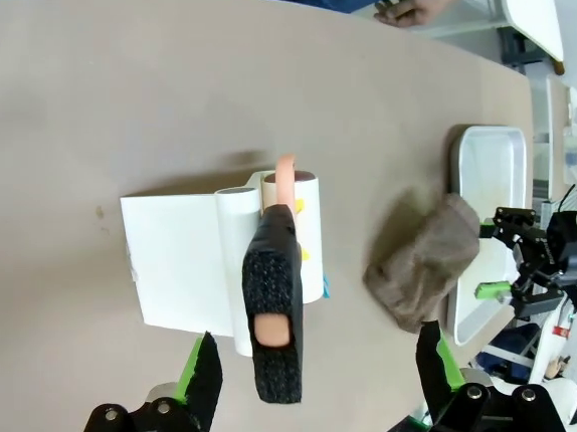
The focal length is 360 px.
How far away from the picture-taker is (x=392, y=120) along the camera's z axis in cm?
40.8

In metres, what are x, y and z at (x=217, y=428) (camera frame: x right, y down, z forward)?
(-0.072, 0.215, 0.322)

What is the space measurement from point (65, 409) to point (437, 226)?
42.2cm

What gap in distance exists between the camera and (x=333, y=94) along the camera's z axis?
1.154 feet

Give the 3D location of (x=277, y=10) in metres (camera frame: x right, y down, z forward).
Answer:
(-0.010, -0.190, 0.301)

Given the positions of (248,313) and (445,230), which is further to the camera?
(445,230)

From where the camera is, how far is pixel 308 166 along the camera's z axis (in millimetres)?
345

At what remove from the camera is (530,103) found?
0.700m

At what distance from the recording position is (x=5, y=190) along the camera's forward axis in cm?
19.8

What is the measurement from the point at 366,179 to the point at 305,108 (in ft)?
0.363

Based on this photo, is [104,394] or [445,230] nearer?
[104,394]

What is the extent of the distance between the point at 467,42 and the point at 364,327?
8.332ft

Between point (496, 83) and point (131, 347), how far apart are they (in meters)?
0.696

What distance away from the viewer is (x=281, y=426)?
0.372 meters

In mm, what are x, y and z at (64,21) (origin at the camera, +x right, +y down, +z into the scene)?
(-160, -141, 201)

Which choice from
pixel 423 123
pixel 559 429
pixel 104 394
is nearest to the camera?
pixel 559 429

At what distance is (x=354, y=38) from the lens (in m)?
0.359

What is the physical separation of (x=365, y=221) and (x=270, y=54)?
0.205 metres

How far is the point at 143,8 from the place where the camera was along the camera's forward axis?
0.233 m

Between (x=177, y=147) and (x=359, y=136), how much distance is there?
0.650 feet

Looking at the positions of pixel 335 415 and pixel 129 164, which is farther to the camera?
pixel 335 415

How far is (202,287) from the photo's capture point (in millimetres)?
241

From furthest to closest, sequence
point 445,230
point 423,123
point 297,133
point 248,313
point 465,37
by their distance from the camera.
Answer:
point 465,37 > point 423,123 > point 445,230 > point 297,133 > point 248,313
